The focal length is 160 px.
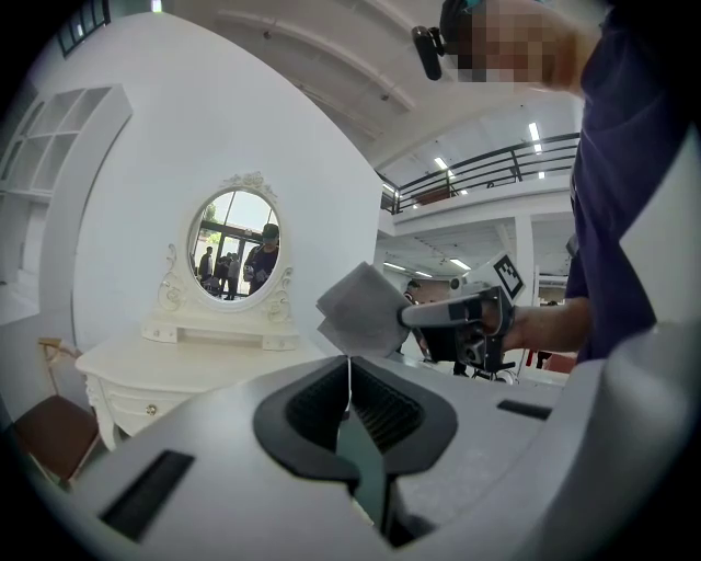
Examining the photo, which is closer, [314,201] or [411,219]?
[314,201]

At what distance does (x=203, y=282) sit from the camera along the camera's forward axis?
66.3cm

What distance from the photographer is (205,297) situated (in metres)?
0.650

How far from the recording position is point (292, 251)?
92.5cm

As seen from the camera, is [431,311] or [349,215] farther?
[349,215]

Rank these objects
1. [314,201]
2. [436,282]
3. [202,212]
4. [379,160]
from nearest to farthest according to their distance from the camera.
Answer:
[202,212] → [314,201] → [379,160] → [436,282]

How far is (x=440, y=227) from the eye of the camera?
3.035 m

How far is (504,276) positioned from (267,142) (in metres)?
1.213

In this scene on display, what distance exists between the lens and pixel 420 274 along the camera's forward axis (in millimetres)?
5641

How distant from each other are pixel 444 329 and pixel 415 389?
0.155 metres

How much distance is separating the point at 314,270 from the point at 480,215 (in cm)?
298.8

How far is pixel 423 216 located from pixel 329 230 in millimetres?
3041

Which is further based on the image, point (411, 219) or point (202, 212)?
point (411, 219)

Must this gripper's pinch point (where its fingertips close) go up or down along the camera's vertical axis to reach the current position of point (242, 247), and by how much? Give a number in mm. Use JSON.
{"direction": "up", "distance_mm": 213}

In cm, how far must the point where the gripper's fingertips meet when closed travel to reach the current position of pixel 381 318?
8.7

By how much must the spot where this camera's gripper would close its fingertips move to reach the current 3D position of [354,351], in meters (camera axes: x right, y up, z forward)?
(-0.003, -0.037, 0.080)

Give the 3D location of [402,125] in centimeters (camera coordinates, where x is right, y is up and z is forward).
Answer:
(118.2, 342.9, 289.8)

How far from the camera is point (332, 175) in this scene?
1.060 metres

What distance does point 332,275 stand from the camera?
111.0cm

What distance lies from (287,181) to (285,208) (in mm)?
175

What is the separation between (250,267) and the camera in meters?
0.829

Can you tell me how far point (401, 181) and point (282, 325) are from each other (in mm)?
4578

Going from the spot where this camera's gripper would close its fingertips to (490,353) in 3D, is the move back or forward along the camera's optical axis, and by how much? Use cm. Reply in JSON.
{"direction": "forward", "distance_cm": 5.4}

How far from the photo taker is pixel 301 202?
3.070 feet

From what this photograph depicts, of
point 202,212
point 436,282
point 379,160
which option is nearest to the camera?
point 202,212

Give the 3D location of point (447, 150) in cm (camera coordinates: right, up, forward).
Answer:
(203.5, 264.1, 269.0)

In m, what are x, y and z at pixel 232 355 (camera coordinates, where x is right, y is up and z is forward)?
(-0.500, -0.338, 0.579)
